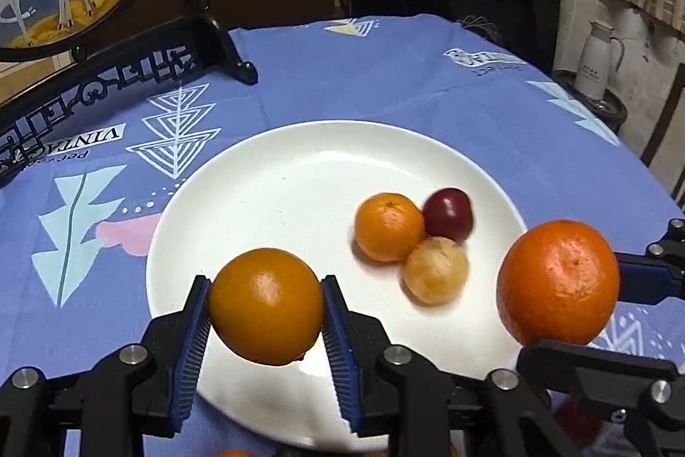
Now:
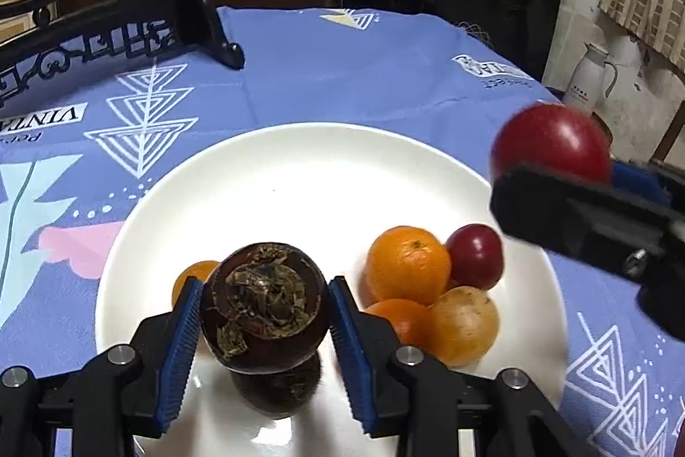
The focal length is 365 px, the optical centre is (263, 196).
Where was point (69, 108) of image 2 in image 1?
[110, 128]
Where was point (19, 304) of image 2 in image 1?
[82, 281]
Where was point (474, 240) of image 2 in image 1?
[446, 201]
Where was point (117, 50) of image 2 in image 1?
[146, 77]
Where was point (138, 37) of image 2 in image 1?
[164, 63]
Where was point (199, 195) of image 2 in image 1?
[223, 185]
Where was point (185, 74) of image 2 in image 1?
[208, 92]
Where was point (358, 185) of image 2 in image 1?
[352, 169]
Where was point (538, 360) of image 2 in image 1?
hidden
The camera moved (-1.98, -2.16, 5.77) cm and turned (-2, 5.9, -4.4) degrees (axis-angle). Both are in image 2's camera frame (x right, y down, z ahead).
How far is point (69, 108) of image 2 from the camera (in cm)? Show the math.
In image 1: (110, 128)
Lens distortion: too large to triangulate
Depth by eye ≈ 33.7 cm
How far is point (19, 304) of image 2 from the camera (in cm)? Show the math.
In image 1: (82, 281)
Lens distortion: too large to triangulate
Depth by eye ≈ 18.4 cm
